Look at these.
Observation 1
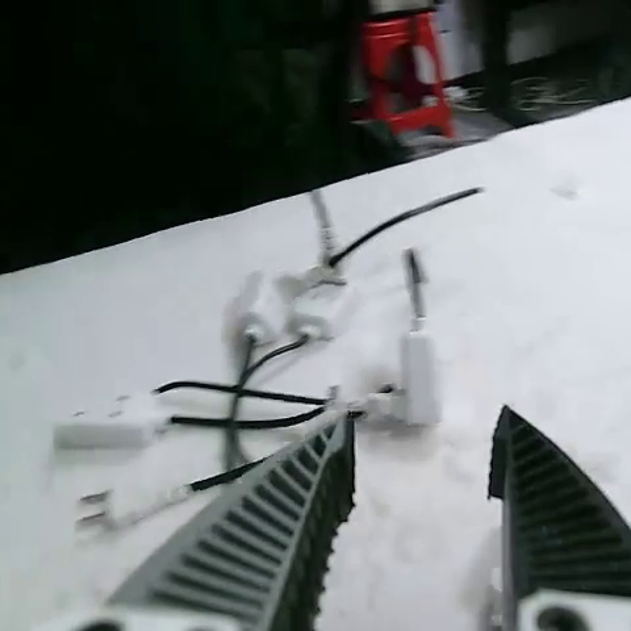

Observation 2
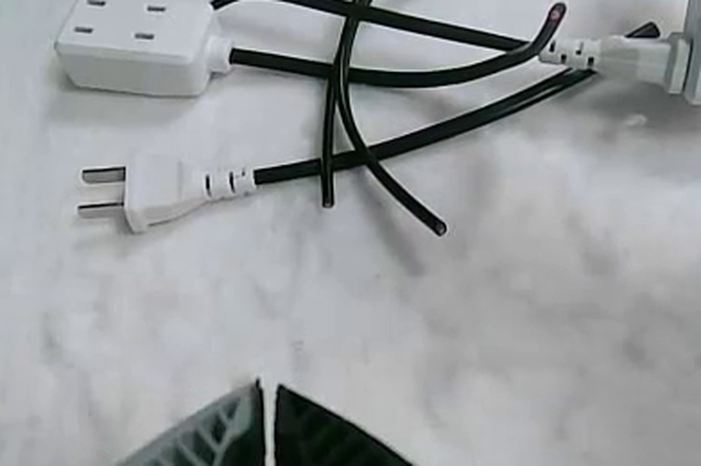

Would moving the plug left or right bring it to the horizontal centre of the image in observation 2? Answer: Right
